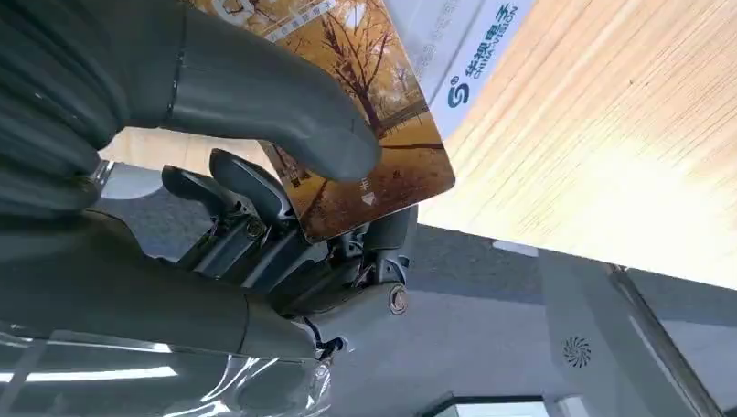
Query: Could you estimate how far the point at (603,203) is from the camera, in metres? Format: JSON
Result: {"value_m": 0.243}
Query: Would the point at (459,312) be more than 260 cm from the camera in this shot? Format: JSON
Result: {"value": false}
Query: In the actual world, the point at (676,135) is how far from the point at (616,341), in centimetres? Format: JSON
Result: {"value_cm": 117.8}
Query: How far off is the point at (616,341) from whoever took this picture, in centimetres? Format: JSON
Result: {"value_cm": 114.9}
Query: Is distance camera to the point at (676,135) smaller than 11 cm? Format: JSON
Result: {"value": false}
